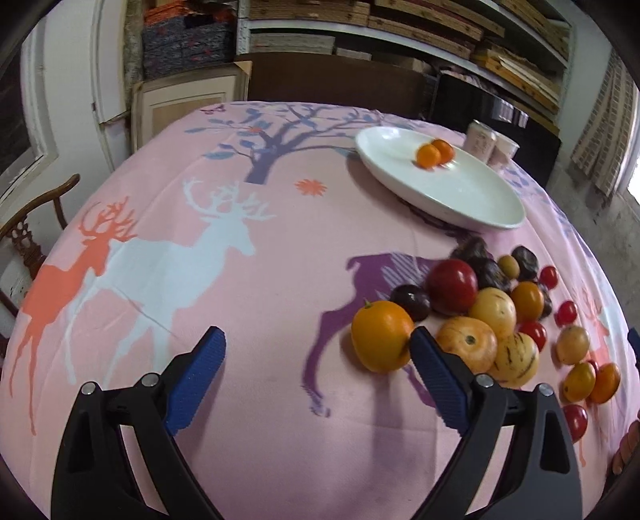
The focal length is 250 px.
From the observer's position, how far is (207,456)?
0.286ft

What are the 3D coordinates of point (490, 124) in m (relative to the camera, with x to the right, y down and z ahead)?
(0.875, -0.700, 0.857)

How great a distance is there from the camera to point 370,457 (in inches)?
3.86

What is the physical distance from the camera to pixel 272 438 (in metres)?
0.102

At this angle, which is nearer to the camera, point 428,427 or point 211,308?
point 428,427

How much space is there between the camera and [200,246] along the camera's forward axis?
17.8 centimetres

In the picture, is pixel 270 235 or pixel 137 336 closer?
pixel 137 336

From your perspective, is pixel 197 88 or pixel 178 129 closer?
pixel 178 129

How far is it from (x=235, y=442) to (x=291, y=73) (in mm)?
1216

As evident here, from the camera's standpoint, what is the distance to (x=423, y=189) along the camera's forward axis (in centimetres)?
27.2

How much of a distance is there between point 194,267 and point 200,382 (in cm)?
10.1

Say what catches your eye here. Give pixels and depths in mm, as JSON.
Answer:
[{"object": "pink deer-print cloth", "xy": [260, 280], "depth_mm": 167}, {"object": "shallow white oval plate", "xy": [472, 200], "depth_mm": 281}, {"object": "smooth orange oval fruit", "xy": [382, 337], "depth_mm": 119}]

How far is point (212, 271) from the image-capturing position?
165 mm

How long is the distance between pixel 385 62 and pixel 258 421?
4.532 feet

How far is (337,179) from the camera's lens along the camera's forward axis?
26.7cm

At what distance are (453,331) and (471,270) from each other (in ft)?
0.167

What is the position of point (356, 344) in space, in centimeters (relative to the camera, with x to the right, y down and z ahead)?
(2.2, 4.4, 12.8)

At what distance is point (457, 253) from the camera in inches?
7.03
